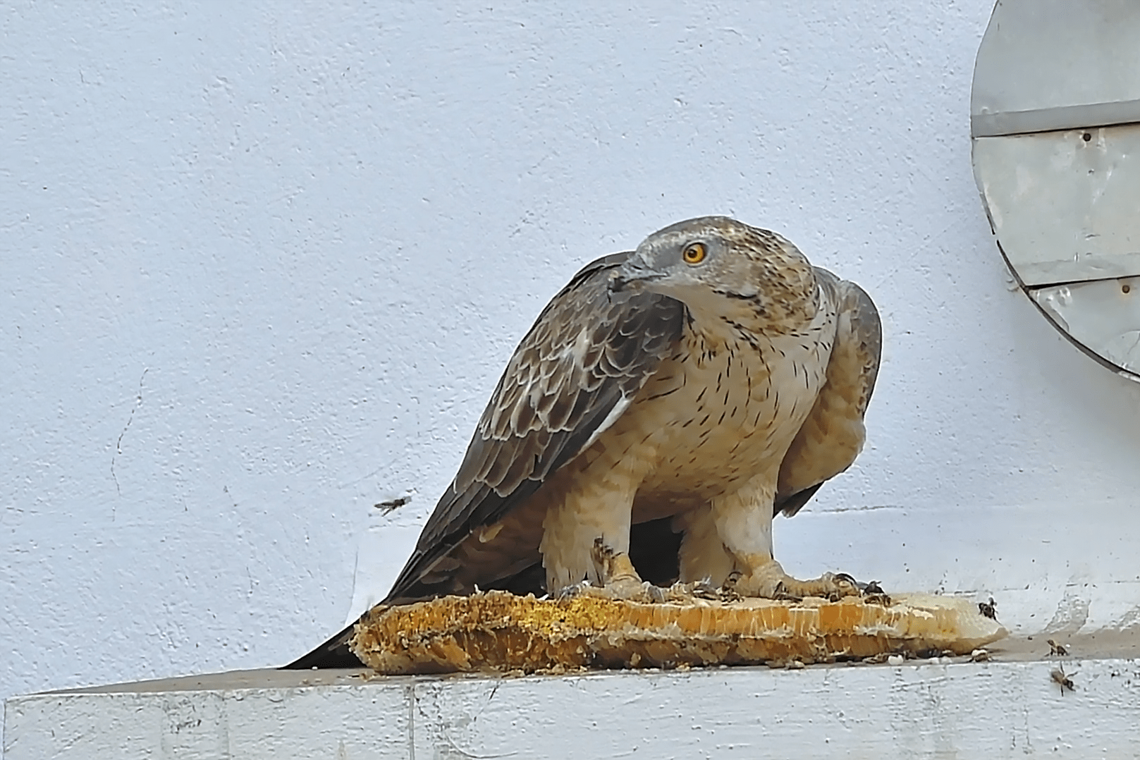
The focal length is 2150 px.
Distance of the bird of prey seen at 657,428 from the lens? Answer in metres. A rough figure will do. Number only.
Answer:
1.3
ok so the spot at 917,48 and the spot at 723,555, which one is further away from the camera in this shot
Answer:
spot at 917,48
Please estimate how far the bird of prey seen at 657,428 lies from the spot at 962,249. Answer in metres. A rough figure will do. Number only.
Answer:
0.5
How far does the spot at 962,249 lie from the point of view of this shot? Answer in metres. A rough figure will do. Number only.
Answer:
1.7
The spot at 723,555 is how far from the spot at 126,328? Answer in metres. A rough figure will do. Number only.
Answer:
0.7
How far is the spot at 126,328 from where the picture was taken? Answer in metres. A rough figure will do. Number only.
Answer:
1.8
